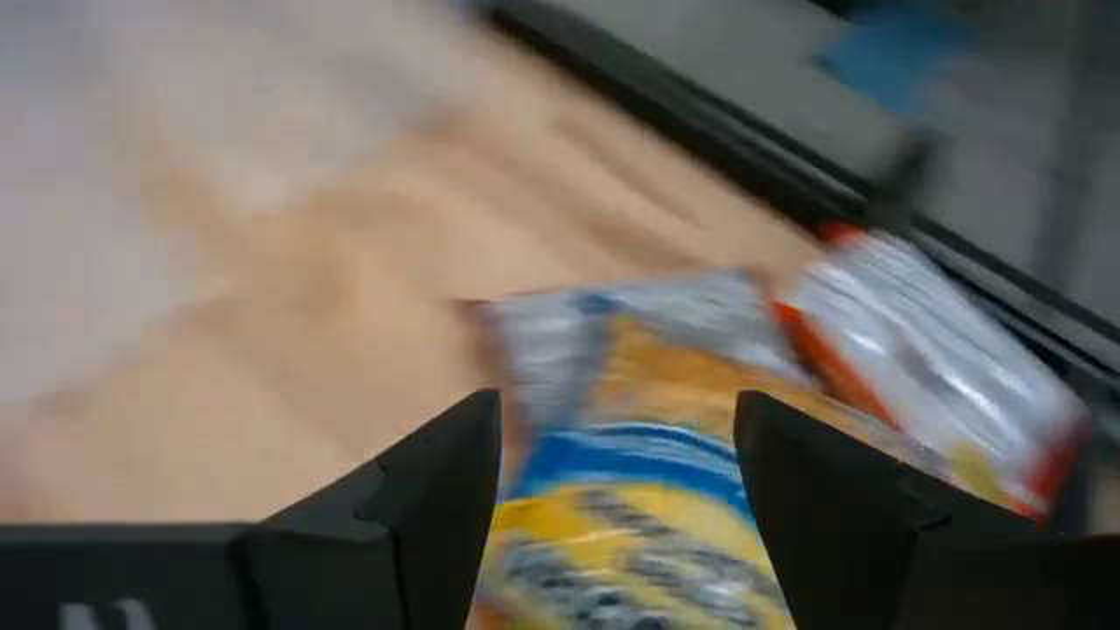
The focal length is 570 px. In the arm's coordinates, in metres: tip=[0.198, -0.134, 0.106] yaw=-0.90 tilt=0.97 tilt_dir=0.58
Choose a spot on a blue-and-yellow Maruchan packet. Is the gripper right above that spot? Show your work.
Blue-and-yellow Maruchan packet: at (601, 483)
Going straight down, the gripper lands at: (568, 524)
Error right in the picture ≈ 0.010 m
Error up in the picture ≈ 0.013 m
Picture right, in the arm's axes = (cos(yaw), sin(yaw)) = (cos(-0.90), sin(-0.90)) = (0.622, -0.783)
Picture up, in the arm's axes = (-sin(yaw), cos(yaw)) = (0.783, 0.622)
Move = error right × picture right + error up × picture up = 0.010 × (0.622, -0.783) + 0.013 × (0.783, 0.622) = (0.016, 0.000) m
New position = tip + move = (0.198, -0.134) + (0.016, 0.000) = (0.214, -0.134) m
Length of the move = √(0.016² + 0.000²) = 0.016 m
Lined up (within 0.02 m)? 0.016 < 0.02, so yes
